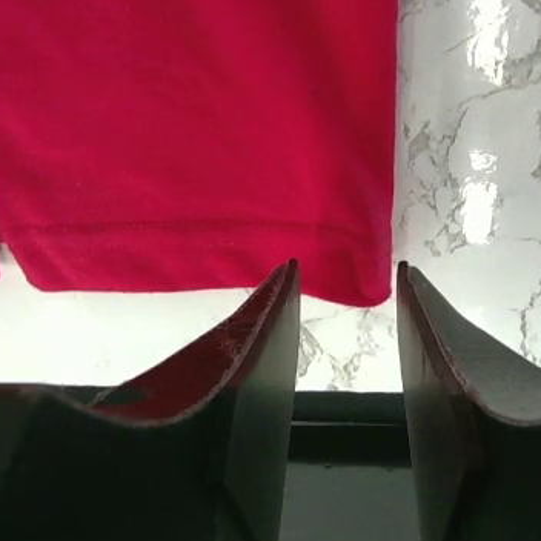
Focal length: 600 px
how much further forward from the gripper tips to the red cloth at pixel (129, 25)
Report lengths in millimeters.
52 millimeters
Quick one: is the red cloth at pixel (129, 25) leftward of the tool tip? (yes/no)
yes
